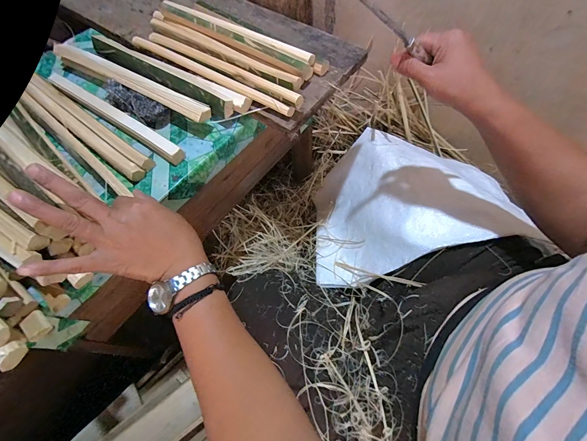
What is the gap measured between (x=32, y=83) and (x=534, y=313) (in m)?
0.703

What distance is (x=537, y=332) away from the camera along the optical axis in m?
0.219

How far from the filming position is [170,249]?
0.292 meters

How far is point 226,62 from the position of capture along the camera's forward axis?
414mm

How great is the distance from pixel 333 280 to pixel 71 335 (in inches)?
16.09

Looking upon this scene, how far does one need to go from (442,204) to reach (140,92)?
50.4 centimetres

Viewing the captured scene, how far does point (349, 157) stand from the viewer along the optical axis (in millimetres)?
668

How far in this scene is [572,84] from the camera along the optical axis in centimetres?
62.1

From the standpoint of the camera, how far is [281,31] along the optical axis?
49.0cm

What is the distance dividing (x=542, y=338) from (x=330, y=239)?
1.473 feet

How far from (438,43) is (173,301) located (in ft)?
1.318

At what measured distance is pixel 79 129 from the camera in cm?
40.4

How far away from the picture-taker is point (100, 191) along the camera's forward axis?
0.371 metres

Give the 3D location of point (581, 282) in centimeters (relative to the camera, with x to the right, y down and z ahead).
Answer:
(22.0, 4.7, 21.9)

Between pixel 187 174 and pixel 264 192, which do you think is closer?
pixel 187 174

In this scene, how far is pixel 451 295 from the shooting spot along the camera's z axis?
37.4cm

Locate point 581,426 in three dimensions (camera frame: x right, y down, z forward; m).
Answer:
(0.163, 0.116, 0.162)

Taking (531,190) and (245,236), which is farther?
(245,236)

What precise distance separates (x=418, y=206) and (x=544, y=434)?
14.49 inches

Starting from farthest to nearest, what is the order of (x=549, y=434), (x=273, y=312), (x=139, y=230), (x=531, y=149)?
(x=273, y=312) > (x=531, y=149) > (x=139, y=230) > (x=549, y=434)

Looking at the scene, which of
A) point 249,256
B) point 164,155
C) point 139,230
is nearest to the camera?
point 139,230

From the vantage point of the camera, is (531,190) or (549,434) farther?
(531,190)

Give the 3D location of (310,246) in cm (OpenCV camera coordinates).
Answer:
(3.8, 5.7, 63.5)
